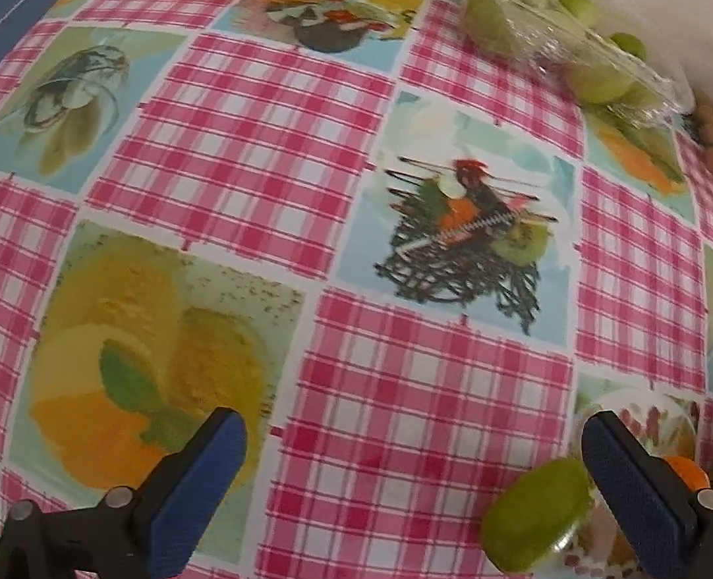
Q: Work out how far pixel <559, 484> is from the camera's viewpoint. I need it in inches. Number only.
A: 5.0
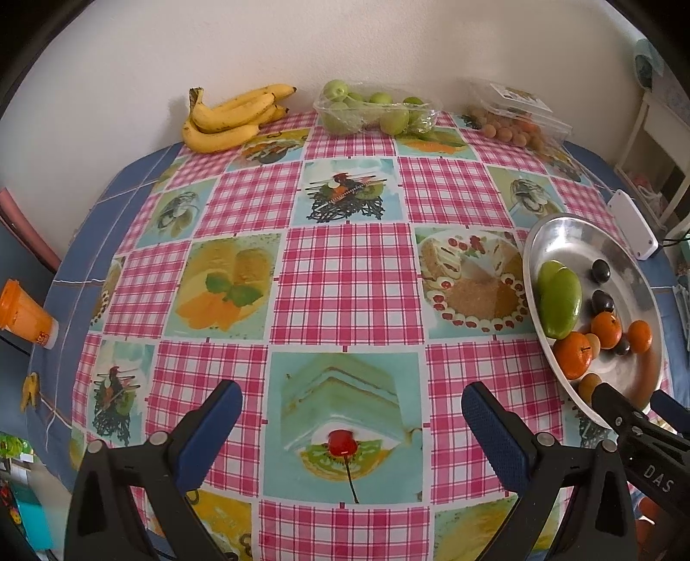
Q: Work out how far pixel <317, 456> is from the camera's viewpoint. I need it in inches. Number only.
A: 6.4
